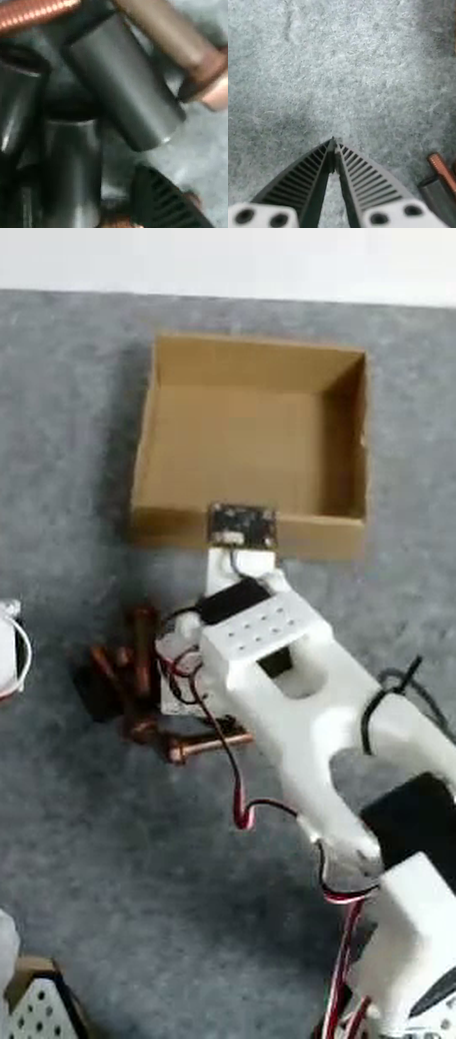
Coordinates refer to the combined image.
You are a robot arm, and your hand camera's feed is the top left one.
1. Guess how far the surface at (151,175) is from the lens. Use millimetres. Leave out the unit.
118
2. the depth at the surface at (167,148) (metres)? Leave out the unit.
0.12
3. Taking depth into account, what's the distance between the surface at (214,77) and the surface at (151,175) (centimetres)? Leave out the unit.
3
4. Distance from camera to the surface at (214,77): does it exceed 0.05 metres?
yes
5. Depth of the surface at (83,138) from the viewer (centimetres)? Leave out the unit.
10
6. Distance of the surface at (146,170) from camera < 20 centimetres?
yes
